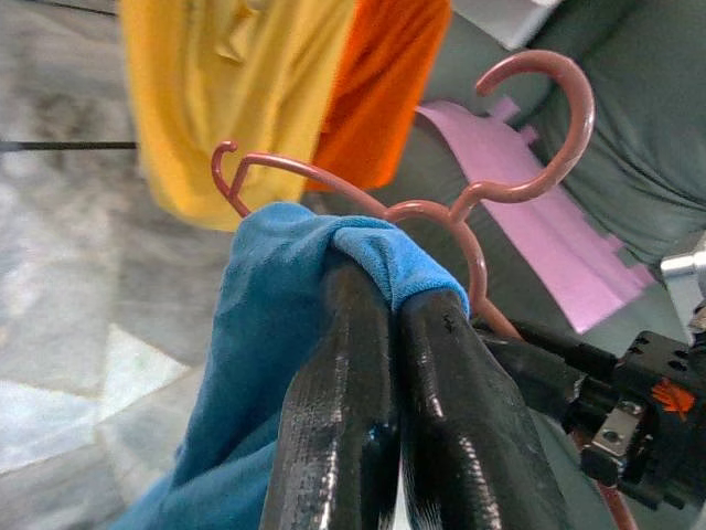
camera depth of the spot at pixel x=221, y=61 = 24.1 inches
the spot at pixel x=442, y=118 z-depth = 34.7 inches
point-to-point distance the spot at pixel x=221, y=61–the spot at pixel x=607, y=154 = 37.6 inches
